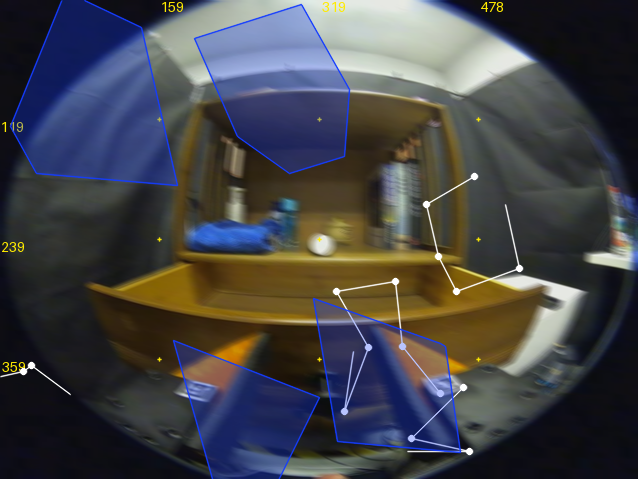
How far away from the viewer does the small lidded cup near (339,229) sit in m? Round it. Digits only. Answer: 0.65
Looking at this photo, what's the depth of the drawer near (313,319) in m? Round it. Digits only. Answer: 0.15
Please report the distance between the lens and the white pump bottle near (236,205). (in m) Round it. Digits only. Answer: 0.62
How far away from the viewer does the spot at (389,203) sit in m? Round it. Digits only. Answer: 0.54
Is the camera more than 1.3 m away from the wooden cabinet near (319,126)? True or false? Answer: false
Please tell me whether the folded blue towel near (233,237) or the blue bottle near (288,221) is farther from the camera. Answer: blue bottle
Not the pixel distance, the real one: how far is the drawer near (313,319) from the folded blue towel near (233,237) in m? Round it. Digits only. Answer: 0.29
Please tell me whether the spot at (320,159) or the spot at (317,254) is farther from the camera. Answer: spot at (320,159)
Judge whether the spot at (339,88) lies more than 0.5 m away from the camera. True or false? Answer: true
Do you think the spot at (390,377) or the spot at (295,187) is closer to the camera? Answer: spot at (390,377)
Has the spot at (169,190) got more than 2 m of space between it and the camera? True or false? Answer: false
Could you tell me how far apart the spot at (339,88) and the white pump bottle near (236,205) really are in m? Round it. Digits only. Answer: 1.18
